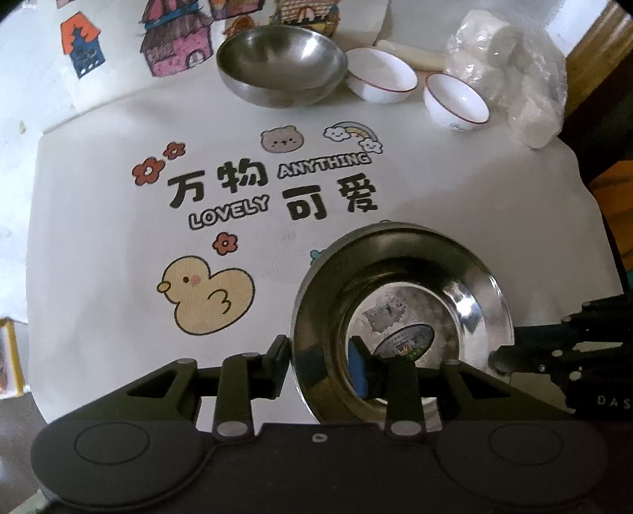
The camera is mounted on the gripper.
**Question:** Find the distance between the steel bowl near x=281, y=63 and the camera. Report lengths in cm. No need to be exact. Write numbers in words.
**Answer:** twenty-five centimetres

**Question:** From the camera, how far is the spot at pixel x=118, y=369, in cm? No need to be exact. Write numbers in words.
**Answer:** eighteen centimetres

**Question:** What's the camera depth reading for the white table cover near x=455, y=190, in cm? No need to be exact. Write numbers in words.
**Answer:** twenty-eight centimetres

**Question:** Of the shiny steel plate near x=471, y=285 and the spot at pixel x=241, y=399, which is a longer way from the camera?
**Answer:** the shiny steel plate near x=471, y=285

